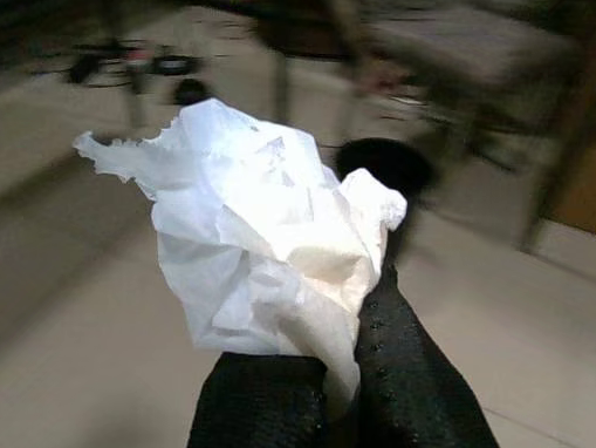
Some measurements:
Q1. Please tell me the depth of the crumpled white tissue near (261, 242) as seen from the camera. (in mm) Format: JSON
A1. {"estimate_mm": 68}

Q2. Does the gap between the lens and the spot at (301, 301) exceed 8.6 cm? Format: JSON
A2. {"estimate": false}

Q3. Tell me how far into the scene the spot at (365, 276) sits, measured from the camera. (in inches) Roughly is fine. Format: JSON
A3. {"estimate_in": 3}

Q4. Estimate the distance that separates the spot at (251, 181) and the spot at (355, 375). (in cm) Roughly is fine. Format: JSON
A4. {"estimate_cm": 3}

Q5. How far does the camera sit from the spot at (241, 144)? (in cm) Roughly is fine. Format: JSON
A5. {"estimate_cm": 8}

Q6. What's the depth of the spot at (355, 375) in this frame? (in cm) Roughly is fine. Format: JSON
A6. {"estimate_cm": 6}

